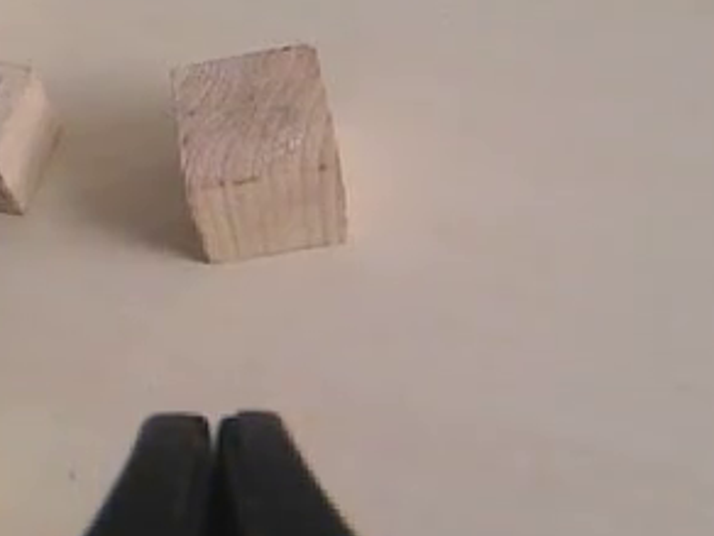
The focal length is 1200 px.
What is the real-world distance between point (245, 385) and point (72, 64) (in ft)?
0.510

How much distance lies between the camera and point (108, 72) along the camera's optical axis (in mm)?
458

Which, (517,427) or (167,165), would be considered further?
(167,165)

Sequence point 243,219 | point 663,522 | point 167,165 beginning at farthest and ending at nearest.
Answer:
point 167,165
point 243,219
point 663,522

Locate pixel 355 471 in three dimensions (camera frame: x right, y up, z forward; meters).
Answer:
(-0.001, -0.062, 0.378)

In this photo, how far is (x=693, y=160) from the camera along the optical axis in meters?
0.423

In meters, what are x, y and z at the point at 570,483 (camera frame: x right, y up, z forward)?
(0.061, -0.062, 0.373)

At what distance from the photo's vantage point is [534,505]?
0.370 m

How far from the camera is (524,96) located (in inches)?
17.31

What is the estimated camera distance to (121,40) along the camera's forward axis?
0.465 m

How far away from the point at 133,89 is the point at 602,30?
17.5 centimetres

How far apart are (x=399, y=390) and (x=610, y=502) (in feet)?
0.224

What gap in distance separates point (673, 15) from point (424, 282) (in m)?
0.141

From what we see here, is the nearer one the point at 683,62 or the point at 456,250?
the point at 456,250

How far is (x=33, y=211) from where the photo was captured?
429 mm

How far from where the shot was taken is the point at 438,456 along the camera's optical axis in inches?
14.90

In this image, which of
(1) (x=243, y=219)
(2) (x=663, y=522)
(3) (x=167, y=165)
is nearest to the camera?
(2) (x=663, y=522)

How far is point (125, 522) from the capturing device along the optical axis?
9.4cm

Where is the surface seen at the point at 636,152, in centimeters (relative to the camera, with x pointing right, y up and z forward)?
(9.4, 4.0, 42.5)

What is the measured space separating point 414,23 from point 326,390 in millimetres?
152

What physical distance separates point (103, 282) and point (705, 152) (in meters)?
0.208

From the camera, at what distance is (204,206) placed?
0.380 metres

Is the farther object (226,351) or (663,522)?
(226,351)
